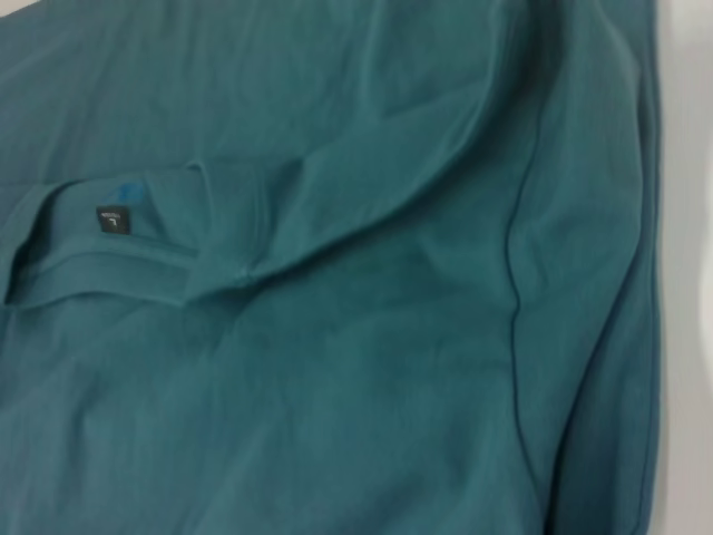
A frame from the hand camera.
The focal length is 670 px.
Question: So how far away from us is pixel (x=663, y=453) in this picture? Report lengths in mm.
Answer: 215 mm

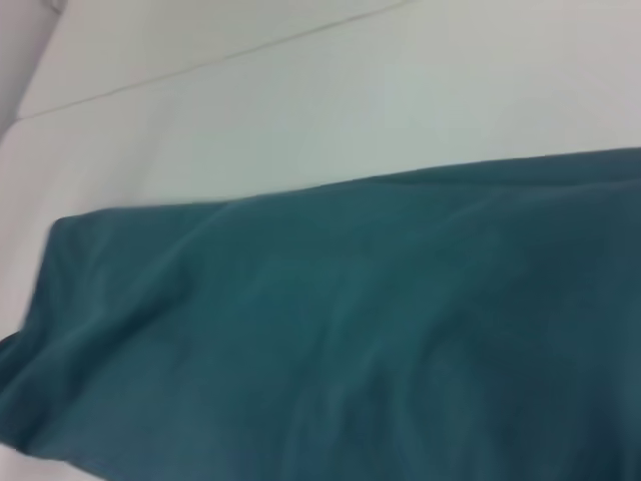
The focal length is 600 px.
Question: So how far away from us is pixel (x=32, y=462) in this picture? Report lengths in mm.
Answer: 482 mm

